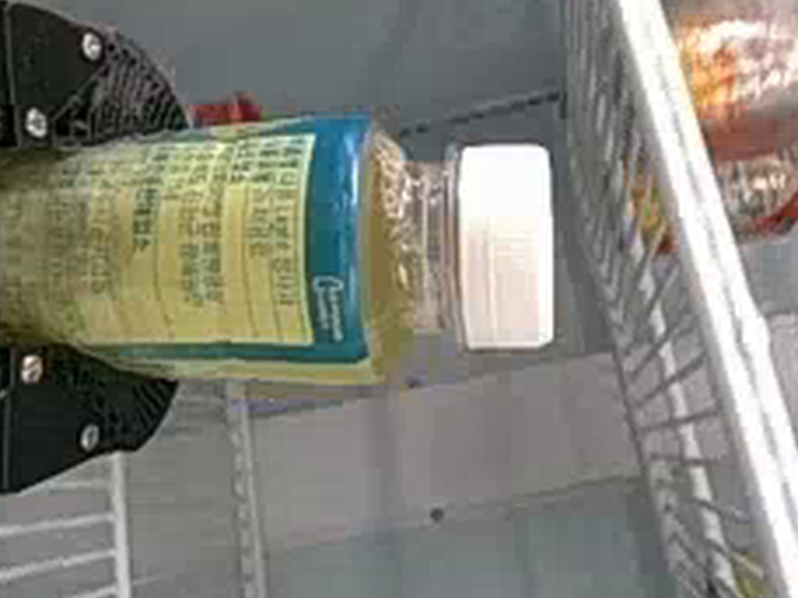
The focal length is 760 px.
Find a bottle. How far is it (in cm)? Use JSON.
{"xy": [246, 253], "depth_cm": 13.8}
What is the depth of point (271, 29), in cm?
43.2
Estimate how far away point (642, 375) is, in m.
0.506
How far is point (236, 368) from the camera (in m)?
0.152
